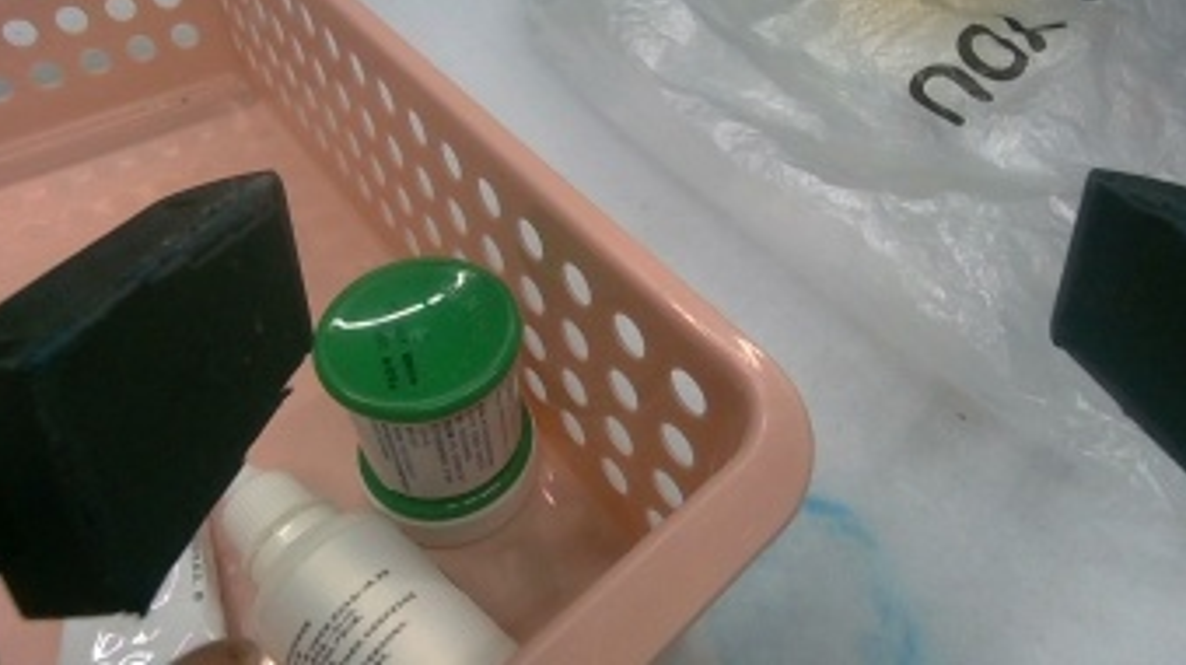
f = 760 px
If this picture were rotated 90 degrees clockwise, which of the white bottle seen at x=358, y=603 or the green-lidded jar would be further left?
A) the white bottle
B) the green-lidded jar
Answer: A) the white bottle
If you crop this photo a little at a time from the top edge, which of the green-lidded jar or the white bottle seen at x=358, y=603 gets cut off first?
A) the green-lidded jar
B) the white bottle
Answer: A) the green-lidded jar
